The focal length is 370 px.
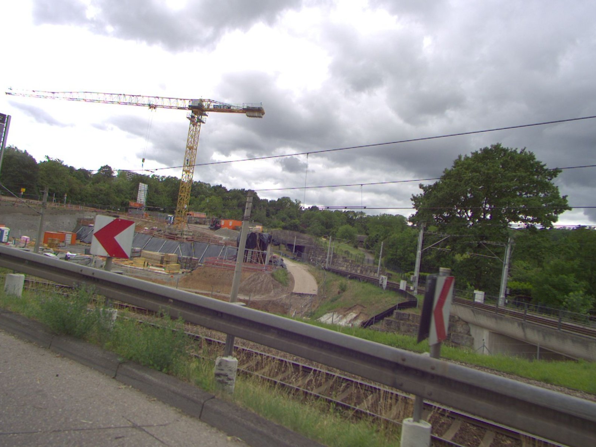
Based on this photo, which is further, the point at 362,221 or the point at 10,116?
the point at 362,221

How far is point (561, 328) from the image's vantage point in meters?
24.3

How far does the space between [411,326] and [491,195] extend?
26.7 meters

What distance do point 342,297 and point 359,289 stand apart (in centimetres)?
209

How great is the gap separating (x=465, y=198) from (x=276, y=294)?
97.0ft

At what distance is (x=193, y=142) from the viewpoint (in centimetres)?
7859

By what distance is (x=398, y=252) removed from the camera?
80.1m

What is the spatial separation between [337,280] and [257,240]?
45.7ft

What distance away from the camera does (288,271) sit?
52479mm

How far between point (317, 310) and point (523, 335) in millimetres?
19782

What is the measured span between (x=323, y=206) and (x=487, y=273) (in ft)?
160

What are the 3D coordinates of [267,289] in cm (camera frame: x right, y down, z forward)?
(-384, 801, 4564)

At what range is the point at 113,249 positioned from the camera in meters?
4.66

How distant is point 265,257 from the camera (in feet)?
192

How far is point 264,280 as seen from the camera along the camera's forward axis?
154 feet

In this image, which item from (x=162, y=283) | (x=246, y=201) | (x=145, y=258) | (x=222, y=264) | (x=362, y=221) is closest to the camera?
(x=362, y=221)

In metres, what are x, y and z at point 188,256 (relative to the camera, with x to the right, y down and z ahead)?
(-21.16, 6.08, 70.04)

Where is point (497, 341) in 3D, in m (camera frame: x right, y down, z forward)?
(14.01, 8.03, 26.27)

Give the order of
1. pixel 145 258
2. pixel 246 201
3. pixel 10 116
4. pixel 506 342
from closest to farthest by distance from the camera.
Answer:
pixel 10 116
pixel 246 201
pixel 506 342
pixel 145 258

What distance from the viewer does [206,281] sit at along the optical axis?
45.9m

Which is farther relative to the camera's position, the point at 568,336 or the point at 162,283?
the point at 162,283

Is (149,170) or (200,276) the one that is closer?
(149,170)

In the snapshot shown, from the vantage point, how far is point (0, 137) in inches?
304
